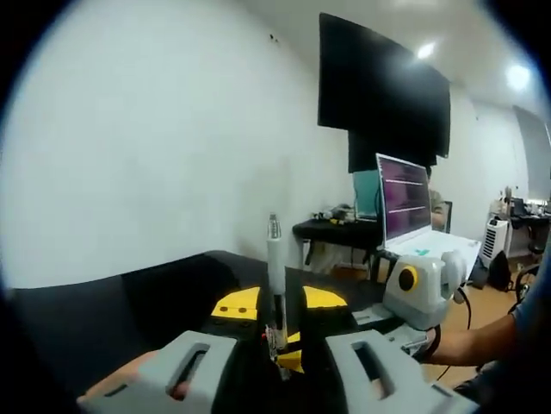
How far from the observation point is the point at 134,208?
0.471 m

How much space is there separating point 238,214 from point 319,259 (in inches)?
40.87

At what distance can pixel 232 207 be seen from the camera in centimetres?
85.3

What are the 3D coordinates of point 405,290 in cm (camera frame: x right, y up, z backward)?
(12.1, -7.9, -13.1)

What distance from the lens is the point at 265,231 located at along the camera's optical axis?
1.060 meters

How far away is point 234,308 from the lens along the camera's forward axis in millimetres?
80

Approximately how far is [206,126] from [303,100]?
93.9 cm

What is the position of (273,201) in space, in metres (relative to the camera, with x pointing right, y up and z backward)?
(-0.036, 0.039, -1.099)

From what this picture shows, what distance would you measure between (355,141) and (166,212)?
107.1cm

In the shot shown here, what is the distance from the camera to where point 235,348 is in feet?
0.171

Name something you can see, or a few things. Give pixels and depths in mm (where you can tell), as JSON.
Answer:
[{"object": "laptop", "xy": [405, 193], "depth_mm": 444}, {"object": "forearm", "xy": [468, 344]}]

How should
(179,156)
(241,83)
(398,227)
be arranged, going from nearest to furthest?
(398,227)
(179,156)
(241,83)

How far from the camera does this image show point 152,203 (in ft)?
1.743

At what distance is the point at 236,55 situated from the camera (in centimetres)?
75.0

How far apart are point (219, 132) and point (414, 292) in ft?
2.811

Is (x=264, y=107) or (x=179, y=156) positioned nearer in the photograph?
(x=179, y=156)

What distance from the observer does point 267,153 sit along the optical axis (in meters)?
1.025

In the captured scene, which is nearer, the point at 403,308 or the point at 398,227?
the point at 403,308
